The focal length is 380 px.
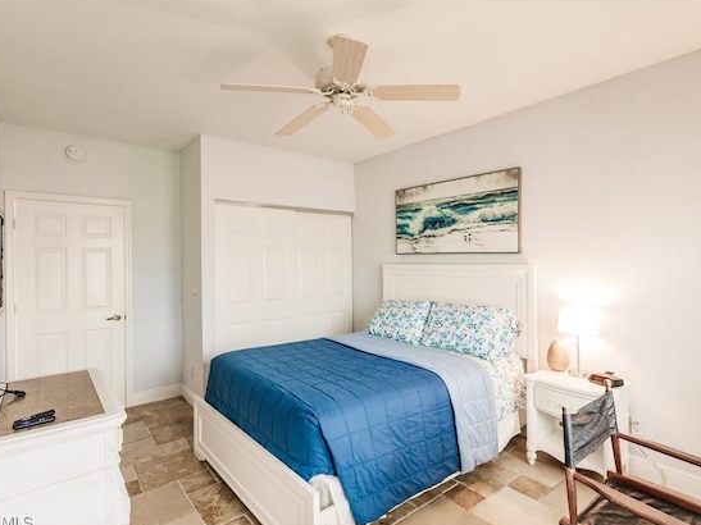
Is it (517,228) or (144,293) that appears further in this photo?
(144,293)

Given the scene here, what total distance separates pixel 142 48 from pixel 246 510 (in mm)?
2677

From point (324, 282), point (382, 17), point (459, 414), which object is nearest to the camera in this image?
point (382, 17)

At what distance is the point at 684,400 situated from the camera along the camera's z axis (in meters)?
2.31

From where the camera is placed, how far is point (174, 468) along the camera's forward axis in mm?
2676

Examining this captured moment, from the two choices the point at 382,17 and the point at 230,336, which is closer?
the point at 382,17

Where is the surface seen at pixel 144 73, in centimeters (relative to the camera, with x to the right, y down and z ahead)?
(-129, -118, 242)

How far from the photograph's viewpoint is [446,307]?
3.34 metres

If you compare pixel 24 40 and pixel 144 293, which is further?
pixel 144 293

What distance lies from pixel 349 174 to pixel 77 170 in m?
2.71

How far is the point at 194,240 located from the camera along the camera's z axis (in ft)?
12.1

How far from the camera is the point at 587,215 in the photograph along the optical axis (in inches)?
107

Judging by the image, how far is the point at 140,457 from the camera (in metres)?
2.83

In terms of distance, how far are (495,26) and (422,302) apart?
2.26 metres

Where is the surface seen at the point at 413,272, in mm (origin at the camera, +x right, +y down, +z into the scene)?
(636, 98, 3901)

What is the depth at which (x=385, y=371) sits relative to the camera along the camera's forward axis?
247 centimetres

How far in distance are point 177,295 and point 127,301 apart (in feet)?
1.51

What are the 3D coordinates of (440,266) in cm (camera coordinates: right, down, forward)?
(85, 4, 365)

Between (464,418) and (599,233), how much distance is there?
1.58 metres

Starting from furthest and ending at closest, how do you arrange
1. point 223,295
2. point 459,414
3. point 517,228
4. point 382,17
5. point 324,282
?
point 324,282, point 223,295, point 517,228, point 459,414, point 382,17

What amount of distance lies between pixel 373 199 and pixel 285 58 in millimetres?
2337

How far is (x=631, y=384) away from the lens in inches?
99.5

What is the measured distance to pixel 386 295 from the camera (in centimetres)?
418
